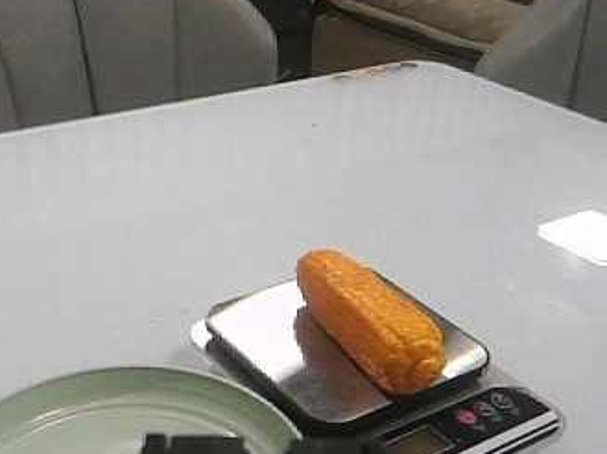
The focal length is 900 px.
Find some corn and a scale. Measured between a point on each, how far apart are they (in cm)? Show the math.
Corn: at (384, 331), depth ~ 49.9 cm
Scale: at (449, 432), depth ~ 50.7 cm
Gap across the image ~ 6.8 cm
Depth gap = 50.7 - 49.9 = 0.8 cm
Distance = sqrt(gap across the image**2 + depth gap**2) = sqrt(6.8**2 + 0.8**2) = 6.8 cm
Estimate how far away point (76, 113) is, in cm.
126.6
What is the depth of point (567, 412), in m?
0.565
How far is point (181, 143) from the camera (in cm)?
92.4
